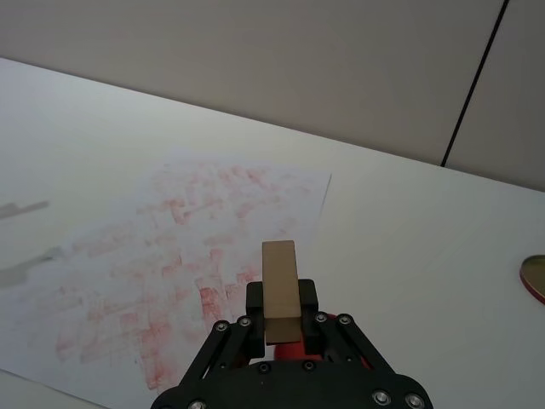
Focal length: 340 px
what is distance of point (x=325, y=46) to the camera
Give it in mm.
=> 416 mm
what is distance of point (x=198, y=48) to the camera
Give it in mm.
=> 497 mm
what is distance of point (x=217, y=202) to the camera
Give it in mm.
=> 349 mm
what is distance of point (x=48, y=169) to the camera
Give it in mm.
=> 385 mm
what is distance of point (x=158, y=371) to the camera
Give it in mm.
=> 209 mm
what is distance of point (x=39, y=131) to the camera
Give it in mm.
=> 461 mm
